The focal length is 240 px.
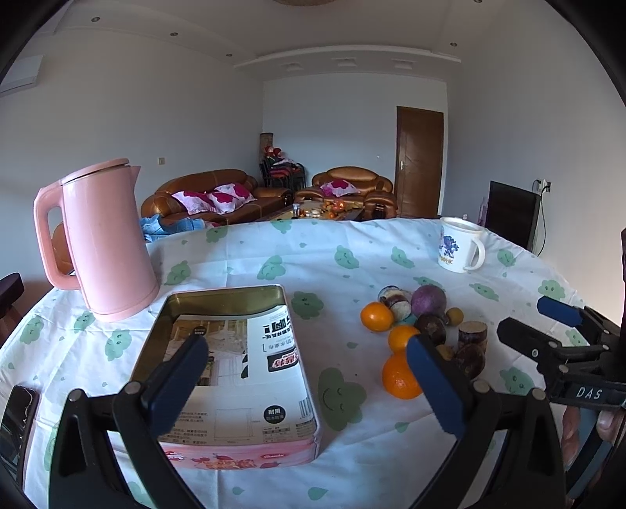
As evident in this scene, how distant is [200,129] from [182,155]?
519mm

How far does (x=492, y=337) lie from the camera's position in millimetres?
243

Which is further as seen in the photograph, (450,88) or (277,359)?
(450,88)

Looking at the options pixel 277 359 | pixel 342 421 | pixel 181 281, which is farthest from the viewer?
pixel 181 281

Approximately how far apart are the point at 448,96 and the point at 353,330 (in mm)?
4661

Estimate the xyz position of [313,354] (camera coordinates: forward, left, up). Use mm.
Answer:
(246, -7, -93)

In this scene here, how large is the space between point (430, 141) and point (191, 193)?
387.4 cm

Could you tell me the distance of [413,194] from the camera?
386.4cm

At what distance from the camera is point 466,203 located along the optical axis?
2684mm

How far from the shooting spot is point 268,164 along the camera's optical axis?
3.955m

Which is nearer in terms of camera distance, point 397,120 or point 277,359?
point 277,359

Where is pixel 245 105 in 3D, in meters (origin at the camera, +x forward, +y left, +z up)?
(3.496, 1.100, 2.939)

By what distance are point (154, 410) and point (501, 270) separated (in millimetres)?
576

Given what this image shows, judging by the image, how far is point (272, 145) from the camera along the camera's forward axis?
4.252 metres

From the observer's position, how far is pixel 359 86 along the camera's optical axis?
333.3 cm

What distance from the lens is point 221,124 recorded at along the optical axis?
10.112 ft

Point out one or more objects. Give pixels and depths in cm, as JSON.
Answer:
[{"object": "open pink tin", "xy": [235, 376], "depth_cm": 21.3}, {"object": "pink kettle", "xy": [104, 239], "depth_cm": 24.0}, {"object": "white mug", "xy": [460, 245], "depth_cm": 39.6}]

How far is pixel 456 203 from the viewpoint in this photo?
10.161 feet
